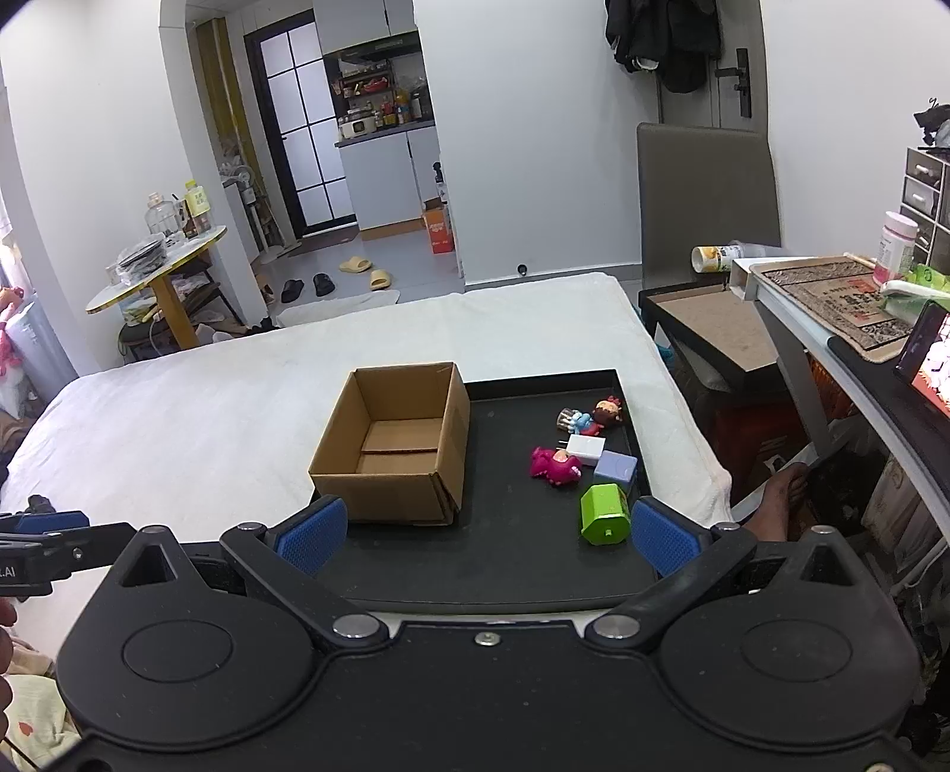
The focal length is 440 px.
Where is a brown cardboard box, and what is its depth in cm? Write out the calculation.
Location: (390, 451)
Edges: (322, 438), (465, 444)
Size in the image = √((465 - 322)² + (444 - 438)²) = 143 px
True size ≈ 16.8 cm
Distance from the camera = focal length · true size / size in the image = 440 · 16.8 / 143 = 51.7 cm
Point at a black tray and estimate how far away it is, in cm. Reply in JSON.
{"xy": [512, 553], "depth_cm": 44.7}
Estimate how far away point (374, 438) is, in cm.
59.2
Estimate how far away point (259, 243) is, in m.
2.86
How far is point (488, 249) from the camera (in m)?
1.80
